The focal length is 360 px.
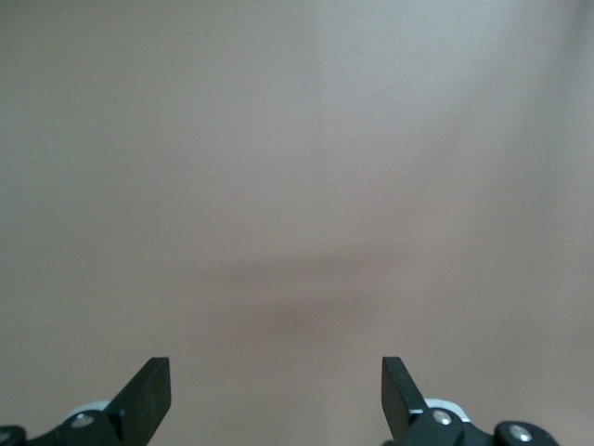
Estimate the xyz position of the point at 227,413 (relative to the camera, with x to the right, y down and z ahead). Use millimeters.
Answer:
(-123, 317, 610)

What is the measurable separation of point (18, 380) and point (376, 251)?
2.073 feet

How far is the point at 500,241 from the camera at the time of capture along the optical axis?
0.566 meters

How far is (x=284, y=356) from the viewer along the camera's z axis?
0.598m

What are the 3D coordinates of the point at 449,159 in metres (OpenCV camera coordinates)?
(0.229, -0.103, 0.547)

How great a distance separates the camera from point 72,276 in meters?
0.577

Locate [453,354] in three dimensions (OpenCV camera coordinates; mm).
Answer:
(255, 212, 594)

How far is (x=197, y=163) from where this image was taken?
0.547m

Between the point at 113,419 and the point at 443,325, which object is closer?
the point at 113,419

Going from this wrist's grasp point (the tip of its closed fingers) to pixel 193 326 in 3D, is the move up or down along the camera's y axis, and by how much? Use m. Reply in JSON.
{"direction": "down", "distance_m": 0.101}

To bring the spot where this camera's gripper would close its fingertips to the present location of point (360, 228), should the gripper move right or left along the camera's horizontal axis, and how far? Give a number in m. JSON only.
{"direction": "right", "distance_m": 0.105}

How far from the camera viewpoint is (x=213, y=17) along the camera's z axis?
0.513 m

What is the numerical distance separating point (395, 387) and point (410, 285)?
47.7cm

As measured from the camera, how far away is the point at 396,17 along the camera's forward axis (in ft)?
1.673

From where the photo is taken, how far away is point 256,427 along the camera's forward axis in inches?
24.13

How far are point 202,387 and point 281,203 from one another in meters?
0.339

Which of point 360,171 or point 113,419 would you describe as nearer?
point 113,419

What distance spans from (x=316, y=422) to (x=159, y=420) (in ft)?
1.798

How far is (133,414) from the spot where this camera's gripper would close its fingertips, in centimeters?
6.4

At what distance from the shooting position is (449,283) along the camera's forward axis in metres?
0.577

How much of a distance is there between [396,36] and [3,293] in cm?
73.4

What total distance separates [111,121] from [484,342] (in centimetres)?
68.5

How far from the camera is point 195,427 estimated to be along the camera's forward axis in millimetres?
611

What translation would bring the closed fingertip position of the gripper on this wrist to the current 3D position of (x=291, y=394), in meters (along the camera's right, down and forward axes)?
(-0.003, 0.221, 0.442)

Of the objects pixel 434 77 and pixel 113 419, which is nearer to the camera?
pixel 113 419
